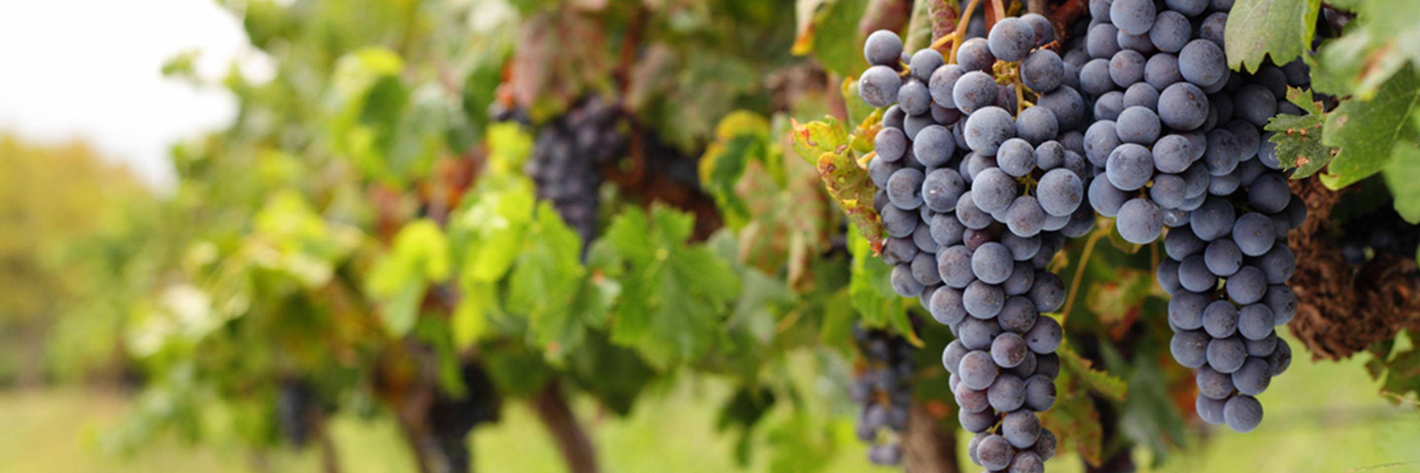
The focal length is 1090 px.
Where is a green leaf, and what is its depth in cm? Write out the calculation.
Position in the image: (668, 287)
Endpoints: (652, 206), (686, 359)
Span in pixels = √((686 − 652)² + (359 − 206)²) = 157 px
True span ≈ 13.6 cm
Distance from the camera = focal length × true span / span in pixels = 1090 × 13.6 / 157 = 94.4 cm
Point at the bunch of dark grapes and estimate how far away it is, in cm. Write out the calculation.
Position in the image: (577, 161)
Endpoints: (562, 219), (594, 95)
Span in pixels = √((594 − 562)² + (219 − 95)²) = 128 px
True span ≈ 13.4 cm
Distance from the camera = focal length × true span / span in pixels = 1090 × 13.4 / 128 = 114.1 cm
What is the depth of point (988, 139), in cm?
51.3
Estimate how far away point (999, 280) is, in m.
0.524
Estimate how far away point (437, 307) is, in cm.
150.8
